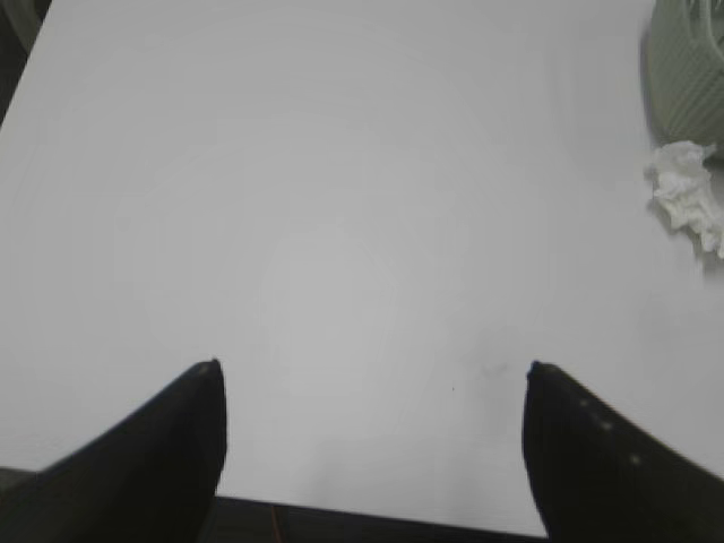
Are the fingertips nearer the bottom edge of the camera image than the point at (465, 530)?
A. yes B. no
B

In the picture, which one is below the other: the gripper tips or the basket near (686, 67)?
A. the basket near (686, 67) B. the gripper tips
B

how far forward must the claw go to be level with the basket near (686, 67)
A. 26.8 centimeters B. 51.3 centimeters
A

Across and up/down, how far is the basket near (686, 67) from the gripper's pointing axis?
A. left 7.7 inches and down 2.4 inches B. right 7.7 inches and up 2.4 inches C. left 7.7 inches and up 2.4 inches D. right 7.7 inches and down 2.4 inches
B

